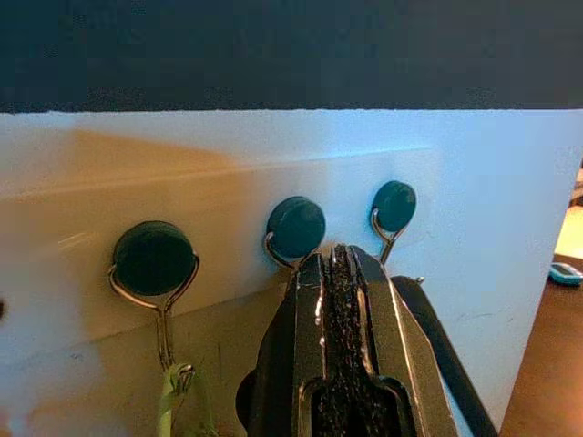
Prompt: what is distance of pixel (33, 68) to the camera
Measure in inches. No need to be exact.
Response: That's 3 inches.

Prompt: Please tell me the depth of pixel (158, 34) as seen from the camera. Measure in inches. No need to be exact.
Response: Somewhere near 3 inches.

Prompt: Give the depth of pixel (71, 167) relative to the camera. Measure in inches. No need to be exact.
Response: Approximately 3 inches.

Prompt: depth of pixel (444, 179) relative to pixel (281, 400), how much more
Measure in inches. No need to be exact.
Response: Approximately 3 inches.

